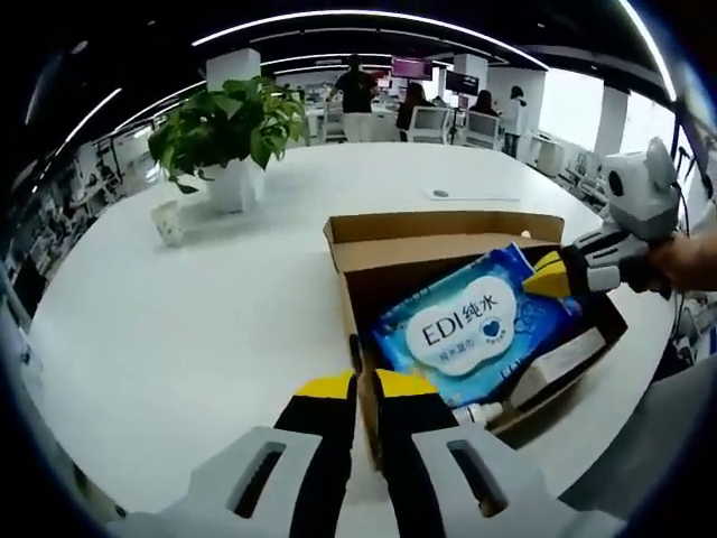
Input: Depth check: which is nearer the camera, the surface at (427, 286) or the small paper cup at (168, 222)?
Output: The surface at (427, 286).
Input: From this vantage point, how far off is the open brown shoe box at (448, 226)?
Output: ~36.9 cm.
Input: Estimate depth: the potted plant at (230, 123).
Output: ~31.5 cm.
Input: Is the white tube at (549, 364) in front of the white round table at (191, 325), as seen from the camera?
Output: Yep.
